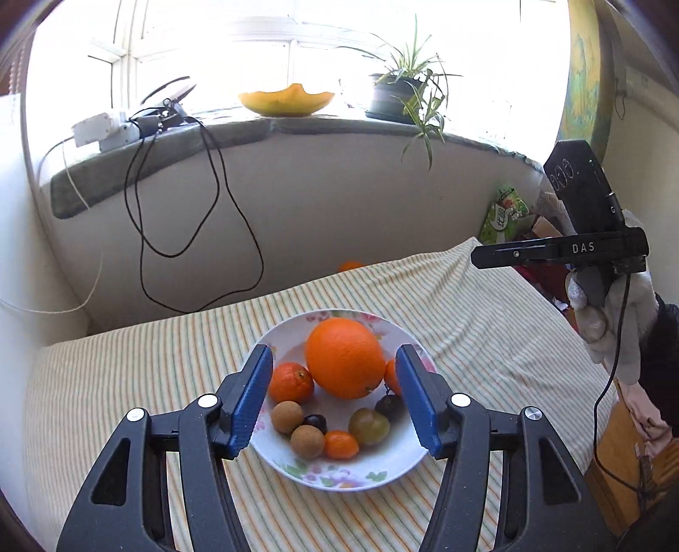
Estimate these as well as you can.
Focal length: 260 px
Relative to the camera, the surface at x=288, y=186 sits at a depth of 43 cm.
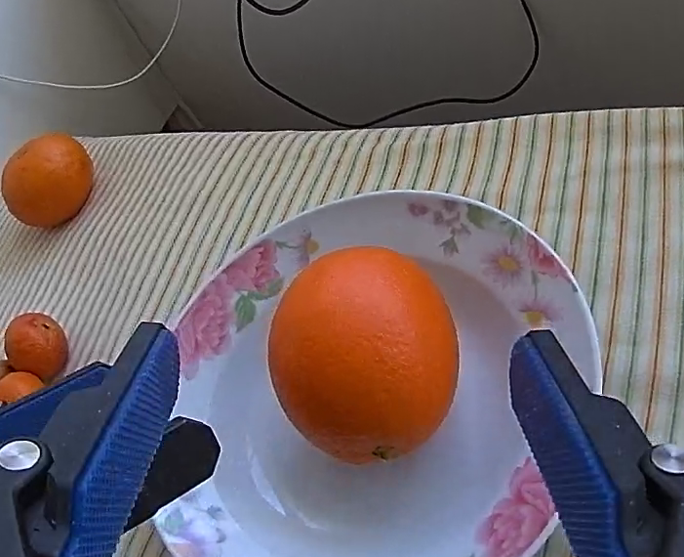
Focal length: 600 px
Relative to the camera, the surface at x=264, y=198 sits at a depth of 33 cm.
